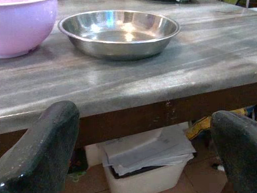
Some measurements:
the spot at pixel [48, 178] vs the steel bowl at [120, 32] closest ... spot at pixel [48, 178]
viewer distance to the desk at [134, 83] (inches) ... 8.1
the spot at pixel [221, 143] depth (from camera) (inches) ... 3.5
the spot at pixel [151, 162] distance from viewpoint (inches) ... 27.4
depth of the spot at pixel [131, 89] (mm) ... 198
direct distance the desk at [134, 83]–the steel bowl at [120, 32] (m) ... 0.131
